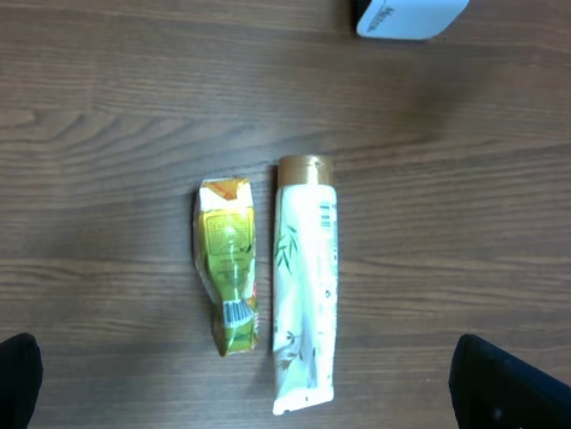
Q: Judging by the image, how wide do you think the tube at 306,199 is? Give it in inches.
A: approximately 2.0 in
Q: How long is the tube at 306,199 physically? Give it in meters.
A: approximately 0.197 m
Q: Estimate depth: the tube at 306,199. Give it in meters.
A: approximately 0.309 m
